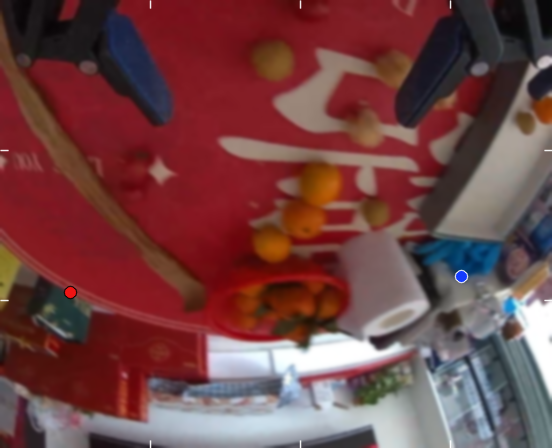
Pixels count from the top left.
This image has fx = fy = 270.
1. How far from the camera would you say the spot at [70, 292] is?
Roughly 31.7 cm
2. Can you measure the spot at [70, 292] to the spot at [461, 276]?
Roughly 57.9 cm
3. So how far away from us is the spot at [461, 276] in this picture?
Roughly 31.0 cm
